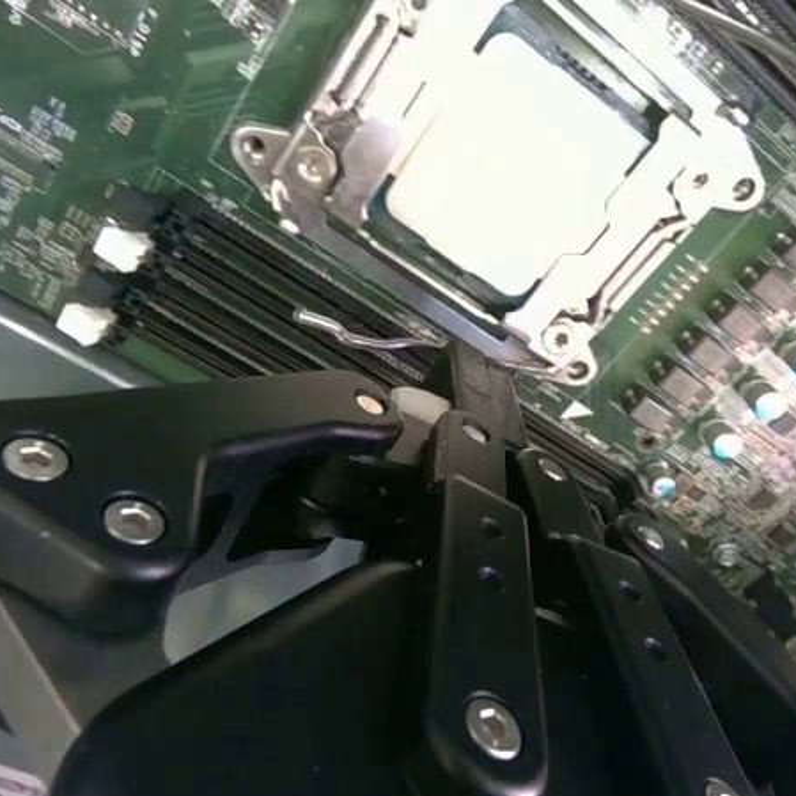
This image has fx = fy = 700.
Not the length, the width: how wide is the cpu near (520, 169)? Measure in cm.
4.4 cm

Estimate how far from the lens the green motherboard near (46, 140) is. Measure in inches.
5.9 in

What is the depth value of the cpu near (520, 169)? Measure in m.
0.149 m

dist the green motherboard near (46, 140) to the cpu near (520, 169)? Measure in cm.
10.2 cm

